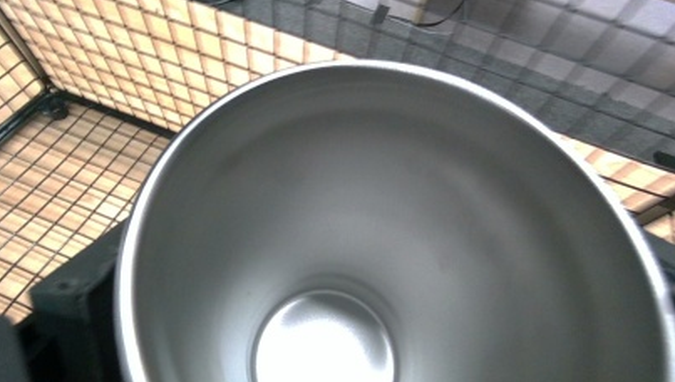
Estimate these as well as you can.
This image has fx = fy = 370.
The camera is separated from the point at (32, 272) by 18 centimeters.
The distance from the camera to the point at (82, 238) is 19 centimeters.
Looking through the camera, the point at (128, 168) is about 22 centimeters away.
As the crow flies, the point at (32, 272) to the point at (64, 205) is 4 centimeters.
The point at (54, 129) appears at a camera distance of 23 centimeters.
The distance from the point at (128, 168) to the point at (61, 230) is 5 centimeters.
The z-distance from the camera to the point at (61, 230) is 19 centimeters.
